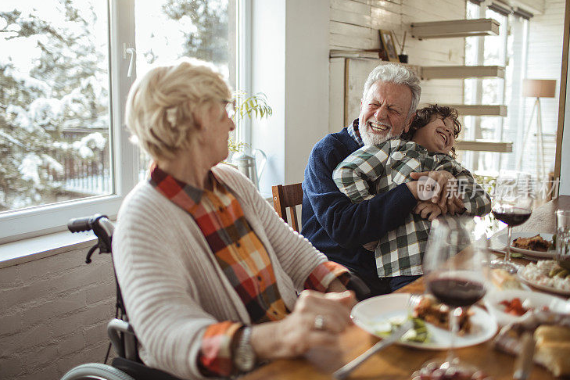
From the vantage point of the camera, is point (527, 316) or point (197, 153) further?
point (197, 153)

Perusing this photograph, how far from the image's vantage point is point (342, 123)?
12.7 feet

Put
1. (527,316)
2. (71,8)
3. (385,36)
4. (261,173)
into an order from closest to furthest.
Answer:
(527,316), (71,8), (261,173), (385,36)

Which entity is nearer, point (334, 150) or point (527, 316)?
point (527, 316)

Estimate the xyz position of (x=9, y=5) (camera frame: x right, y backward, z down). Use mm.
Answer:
(-1119, -2152, -752)

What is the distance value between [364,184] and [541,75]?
25.2 feet

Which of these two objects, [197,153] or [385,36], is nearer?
[197,153]

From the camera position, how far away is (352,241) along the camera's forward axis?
1.89 m

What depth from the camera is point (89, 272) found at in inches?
87.5

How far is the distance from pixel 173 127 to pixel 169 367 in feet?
1.74

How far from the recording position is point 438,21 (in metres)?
4.97

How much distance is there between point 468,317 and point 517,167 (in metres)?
7.56

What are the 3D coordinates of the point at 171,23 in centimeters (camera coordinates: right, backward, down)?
(-63, -295, -92)

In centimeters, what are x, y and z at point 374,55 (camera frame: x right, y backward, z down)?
(65, -387, -98)

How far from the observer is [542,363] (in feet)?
3.00

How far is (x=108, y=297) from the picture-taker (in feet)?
7.59

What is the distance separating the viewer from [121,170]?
8.74 ft

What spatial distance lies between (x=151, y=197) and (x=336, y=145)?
1040 mm

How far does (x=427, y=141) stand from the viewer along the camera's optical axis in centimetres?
215

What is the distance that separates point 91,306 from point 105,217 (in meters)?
1.02

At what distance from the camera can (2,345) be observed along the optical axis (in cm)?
191

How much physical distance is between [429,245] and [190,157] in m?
0.64

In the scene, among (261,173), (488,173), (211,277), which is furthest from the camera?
(488,173)
